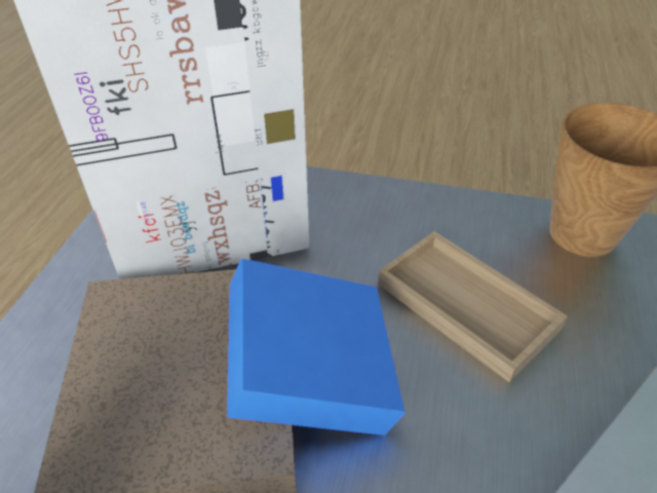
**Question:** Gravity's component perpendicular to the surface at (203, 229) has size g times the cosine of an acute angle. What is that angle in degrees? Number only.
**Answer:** 90

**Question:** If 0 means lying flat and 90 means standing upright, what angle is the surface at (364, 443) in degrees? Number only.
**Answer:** 0

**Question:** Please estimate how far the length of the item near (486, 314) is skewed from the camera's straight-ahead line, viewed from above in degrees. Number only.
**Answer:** 42

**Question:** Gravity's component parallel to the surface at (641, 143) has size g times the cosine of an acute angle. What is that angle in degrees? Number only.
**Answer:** 8

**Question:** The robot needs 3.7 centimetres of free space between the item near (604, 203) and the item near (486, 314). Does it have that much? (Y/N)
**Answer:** Y

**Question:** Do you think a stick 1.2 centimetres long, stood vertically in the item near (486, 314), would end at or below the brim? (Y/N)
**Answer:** N

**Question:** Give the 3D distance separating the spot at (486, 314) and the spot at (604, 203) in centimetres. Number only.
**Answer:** 9.2

